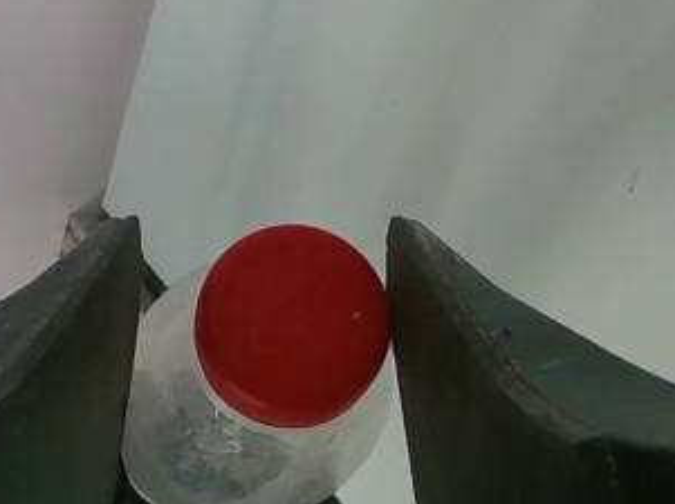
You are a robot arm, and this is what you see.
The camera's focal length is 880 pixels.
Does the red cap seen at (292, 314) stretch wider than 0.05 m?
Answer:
No.
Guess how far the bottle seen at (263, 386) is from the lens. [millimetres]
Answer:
Around 126 mm.
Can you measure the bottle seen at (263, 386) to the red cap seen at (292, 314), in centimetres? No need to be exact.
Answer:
Estimated: 1 cm.
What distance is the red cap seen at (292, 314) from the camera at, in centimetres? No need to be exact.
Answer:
Roughly 13 cm from the viewpoint.
